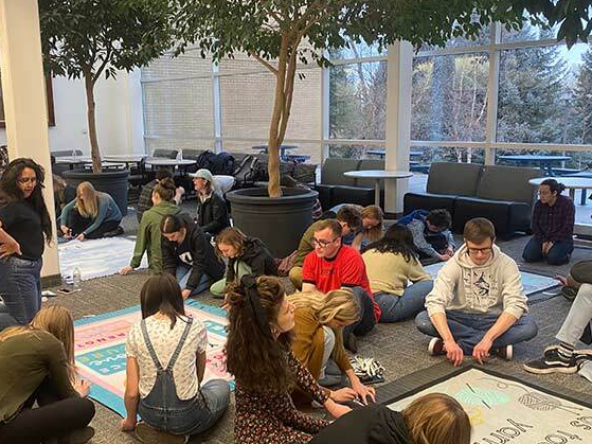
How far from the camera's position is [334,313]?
10.4ft

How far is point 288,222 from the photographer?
21.5ft

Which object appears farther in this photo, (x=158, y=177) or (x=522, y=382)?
(x=158, y=177)

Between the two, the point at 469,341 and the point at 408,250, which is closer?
the point at 469,341

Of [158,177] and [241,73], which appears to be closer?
[158,177]

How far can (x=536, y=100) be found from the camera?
863 cm

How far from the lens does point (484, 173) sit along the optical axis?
8.60 m

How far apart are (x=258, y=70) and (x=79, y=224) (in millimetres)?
5283

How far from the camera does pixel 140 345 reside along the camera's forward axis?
295 cm

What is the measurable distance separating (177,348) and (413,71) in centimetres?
771

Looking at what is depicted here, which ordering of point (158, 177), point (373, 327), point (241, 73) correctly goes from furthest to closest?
point (241, 73) → point (158, 177) → point (373, 327)

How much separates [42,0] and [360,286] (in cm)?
544

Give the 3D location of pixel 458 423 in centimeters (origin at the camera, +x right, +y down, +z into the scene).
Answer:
(41, 52, 170)

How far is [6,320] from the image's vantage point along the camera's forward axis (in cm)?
468

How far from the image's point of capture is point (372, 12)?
239 inches

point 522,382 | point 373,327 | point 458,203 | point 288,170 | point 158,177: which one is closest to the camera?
point 522,382

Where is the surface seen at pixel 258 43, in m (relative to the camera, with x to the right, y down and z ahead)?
(-0.36, -1.73, 6.30)

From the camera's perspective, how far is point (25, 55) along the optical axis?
550 cm

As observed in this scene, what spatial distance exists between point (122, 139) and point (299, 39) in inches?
386

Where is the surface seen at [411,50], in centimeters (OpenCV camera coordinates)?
(162, -242, 924)

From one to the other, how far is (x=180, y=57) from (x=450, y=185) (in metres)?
7.21

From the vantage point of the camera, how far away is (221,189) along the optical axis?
8.78m

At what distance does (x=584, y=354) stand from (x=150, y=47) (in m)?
6.00
